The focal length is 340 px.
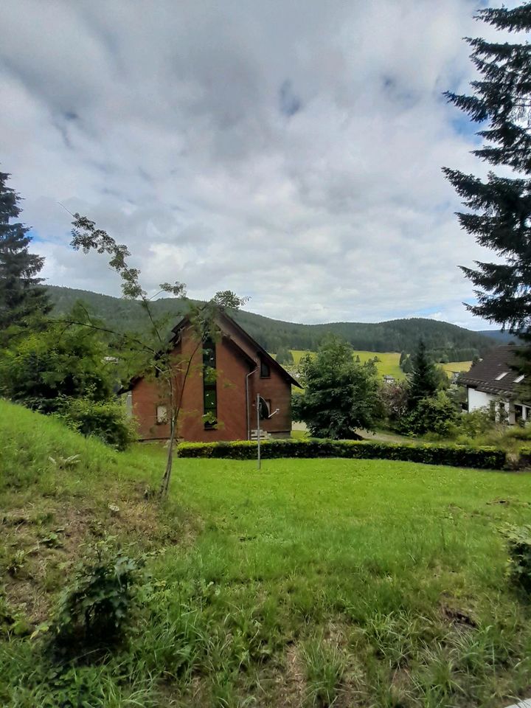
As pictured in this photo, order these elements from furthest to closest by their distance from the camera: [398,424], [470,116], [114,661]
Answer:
[398,424]
[470,116]
[114,661]

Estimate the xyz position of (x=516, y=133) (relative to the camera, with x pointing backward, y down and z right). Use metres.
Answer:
(-7.74, -5.03, 5.74)

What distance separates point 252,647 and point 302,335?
67.9 m

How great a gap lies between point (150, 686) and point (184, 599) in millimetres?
698

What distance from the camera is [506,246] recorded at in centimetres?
836

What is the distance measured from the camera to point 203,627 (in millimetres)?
2428

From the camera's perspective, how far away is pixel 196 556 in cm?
339

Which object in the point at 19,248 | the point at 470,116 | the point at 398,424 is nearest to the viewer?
the point at 470,116

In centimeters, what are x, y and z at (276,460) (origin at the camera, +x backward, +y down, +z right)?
(-1531, 482, 52)

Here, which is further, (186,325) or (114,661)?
(186,325)

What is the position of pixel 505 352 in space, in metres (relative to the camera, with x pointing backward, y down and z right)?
(-25.59, -0.14, 18.15)

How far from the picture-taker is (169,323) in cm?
518

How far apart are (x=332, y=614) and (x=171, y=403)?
353cm

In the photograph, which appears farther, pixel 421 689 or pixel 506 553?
pixel 506 553

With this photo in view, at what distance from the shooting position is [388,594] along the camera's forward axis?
9.13 ft

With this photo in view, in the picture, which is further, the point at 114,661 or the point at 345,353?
the point at 345,353

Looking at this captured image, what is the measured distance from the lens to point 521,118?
25.2 ft

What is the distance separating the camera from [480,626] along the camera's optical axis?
249 cm

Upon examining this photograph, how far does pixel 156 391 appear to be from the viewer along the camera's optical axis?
18.2 feet

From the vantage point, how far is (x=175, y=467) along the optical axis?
10.2 m

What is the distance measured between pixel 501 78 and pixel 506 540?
32.8 feet

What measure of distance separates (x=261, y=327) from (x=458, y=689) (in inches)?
2101

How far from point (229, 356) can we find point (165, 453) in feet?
35.6
